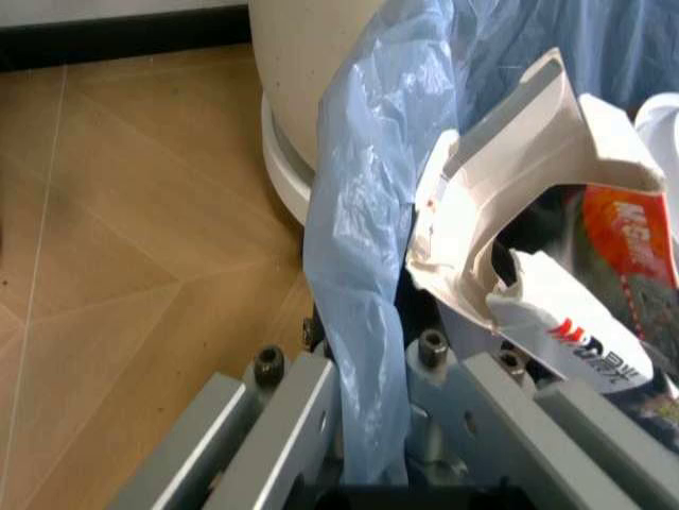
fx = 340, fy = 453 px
distance camera to pixel column 59, row 146: 24 in
pixel column 61, row 302 ↔ pixel column 59, row 146 distance: 10 in
depth reading for pixel column 55, row 74: 27 in
pixel column 161, row 109 observed depth: 26 in
distance between pixel column 55, row 74 and pixel column 161, row 109: 9 in
